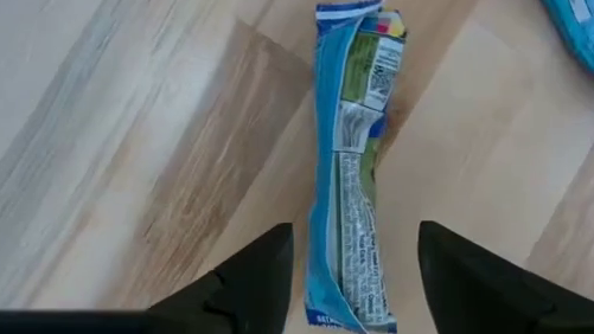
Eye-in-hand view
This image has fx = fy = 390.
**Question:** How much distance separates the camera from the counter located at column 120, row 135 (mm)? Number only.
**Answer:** 168

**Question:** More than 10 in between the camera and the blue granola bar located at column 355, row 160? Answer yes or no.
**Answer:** no

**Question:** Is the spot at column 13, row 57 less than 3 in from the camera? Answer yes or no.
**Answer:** no

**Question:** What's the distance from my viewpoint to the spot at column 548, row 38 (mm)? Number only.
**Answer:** 174

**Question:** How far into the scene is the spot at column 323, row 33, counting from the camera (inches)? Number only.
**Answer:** 5.8

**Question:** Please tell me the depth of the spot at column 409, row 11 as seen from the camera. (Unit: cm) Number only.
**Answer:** 17.3

